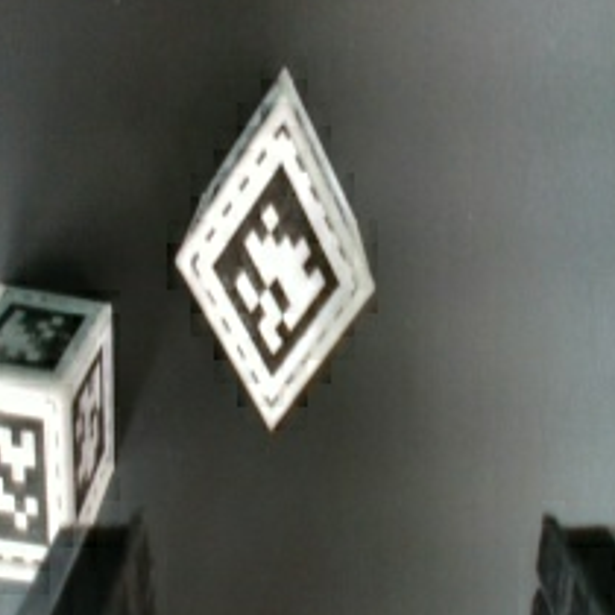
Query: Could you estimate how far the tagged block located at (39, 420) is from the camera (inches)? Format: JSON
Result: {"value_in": 4.1}
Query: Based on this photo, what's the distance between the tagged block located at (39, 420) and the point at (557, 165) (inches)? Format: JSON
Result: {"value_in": 5.3}
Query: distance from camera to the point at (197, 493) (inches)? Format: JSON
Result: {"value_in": 5.7}
